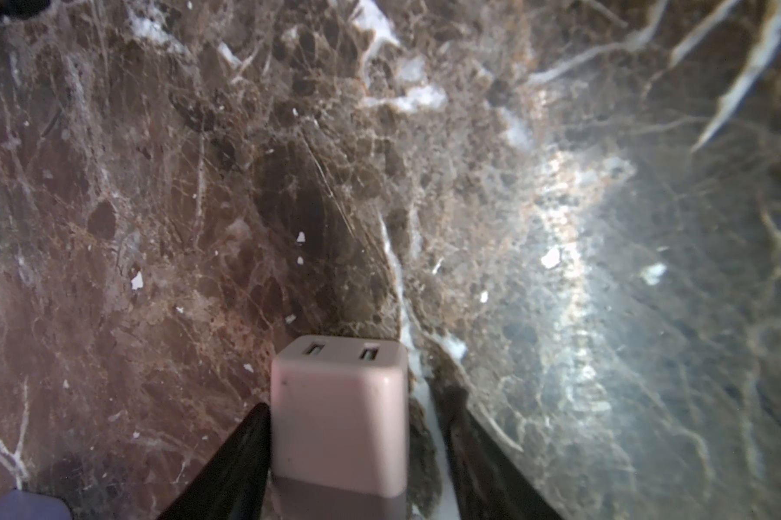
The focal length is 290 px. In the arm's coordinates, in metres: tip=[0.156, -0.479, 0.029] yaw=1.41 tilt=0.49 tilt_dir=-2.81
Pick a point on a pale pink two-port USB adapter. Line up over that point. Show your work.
Pale pink two-port USB adapter: pixel (339, 404)
Going straight down, the gripper lands at: (357, 417)
Offset right in the picture ≈ -0.002 m
Offset up in the picture ≈ 0.011 m
Picture right, in the arm's axes = (cos(yaw), sin(yaw)) = (cos(1.41), sin(1.41)) = (0.160, 0.987)
Picture up, in the arm's axes = (-sin(yaw), cos(yaw)) = (-0.987, 0.160)
Move = offset right × picture right + offset up × picture up = -0.002 × (0.160, 0.987) + 0.011 × (-0.987, 0.160) = (-0.011, 0.000) m
Target = tip + move = (0.156, -0.479) + (-0.011, 0.000) = (0.145, -0.479) m
Length of the move = √((-0.011)² + 0.000²) = 0.011 m
Lined up to begin with (within 0.02 m)? 0.011 < 0.02, so yes
